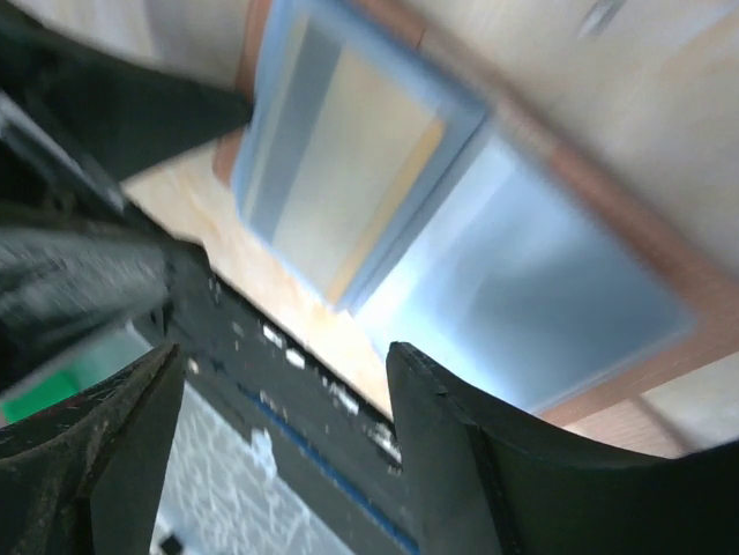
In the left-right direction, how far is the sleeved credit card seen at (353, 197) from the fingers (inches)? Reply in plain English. The horizontal offset in the image from the tool tip to the sleeved credit card seen at (353, 197) is 0.8 in right.
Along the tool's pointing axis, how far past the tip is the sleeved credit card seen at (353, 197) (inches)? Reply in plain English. Depth-wise, along the approach, the sleeved credit card seen at (353, 197) lies in front of the fingers by 1.6 in.
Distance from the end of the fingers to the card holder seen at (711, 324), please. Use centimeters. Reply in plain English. The card holder seen at (711, 324) is located 10.4 cm from the end effector's fingertips.
